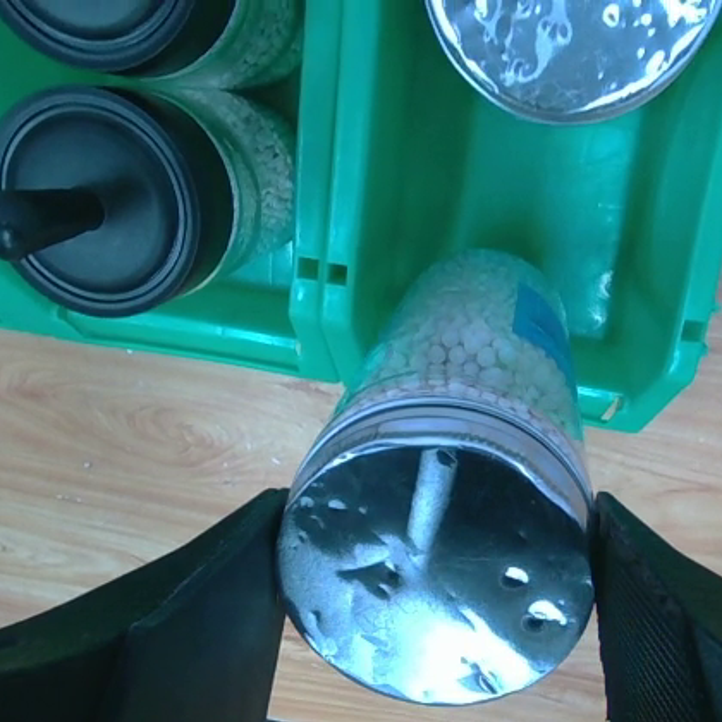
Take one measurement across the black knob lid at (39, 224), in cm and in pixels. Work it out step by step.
True span: about 1.3 cm
Edges: (26, 192), (49, 246)
Span in the image = sqrt((49 - 26)^2 + (246 - 192)^2) = 59 px
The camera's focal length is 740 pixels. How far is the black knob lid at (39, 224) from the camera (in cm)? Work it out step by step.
Depth = focal length * true span / span in the image = 740 * 1.3 / 59 = 16.3 cm
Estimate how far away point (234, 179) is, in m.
0.22
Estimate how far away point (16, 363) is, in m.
0.34
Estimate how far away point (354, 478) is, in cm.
12.1
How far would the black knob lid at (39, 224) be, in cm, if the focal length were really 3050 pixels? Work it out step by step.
Depth = focal length * true span / span in the image = 3050 * 1.3 / 59 = 67.2 cm
